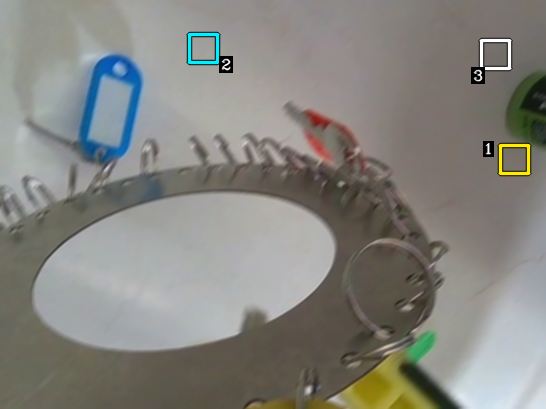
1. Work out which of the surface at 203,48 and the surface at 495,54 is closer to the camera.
the surface at 203,48
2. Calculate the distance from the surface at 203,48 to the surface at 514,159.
24.8 centimeters
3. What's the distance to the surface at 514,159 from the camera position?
37.9 centimeters
